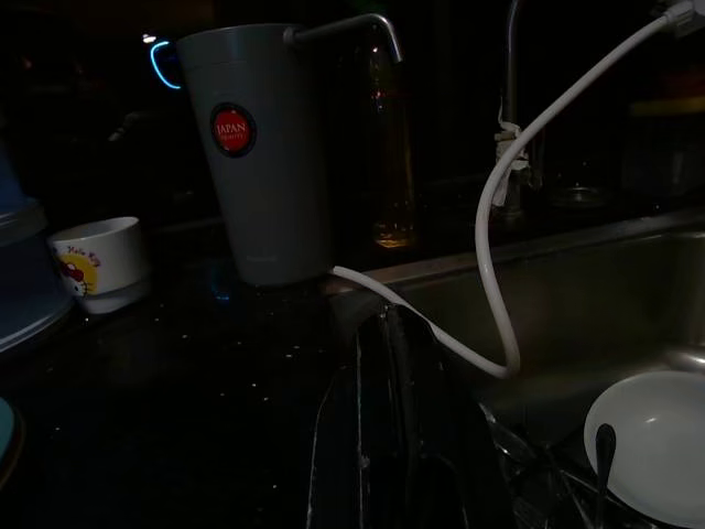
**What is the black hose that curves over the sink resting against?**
The hose curving over the sink is white, not black, and it dips near the sink's edge.

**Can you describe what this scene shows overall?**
It is a dimly lit kitchen counter beside a metal sink. A tall grey appliance with a metal spout and a white hose stands on the counter near a small cup. A pale bowl and a dark-handled utensil are in the sink.

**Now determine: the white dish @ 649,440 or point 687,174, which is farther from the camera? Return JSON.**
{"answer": "point 687,174"}

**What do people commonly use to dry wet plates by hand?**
A dish towel

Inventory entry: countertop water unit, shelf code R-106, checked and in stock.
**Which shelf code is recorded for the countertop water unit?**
The recorded shelf code is R-106.

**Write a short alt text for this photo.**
A dark kitchen counter with a grey spouted appliance next to a sink.

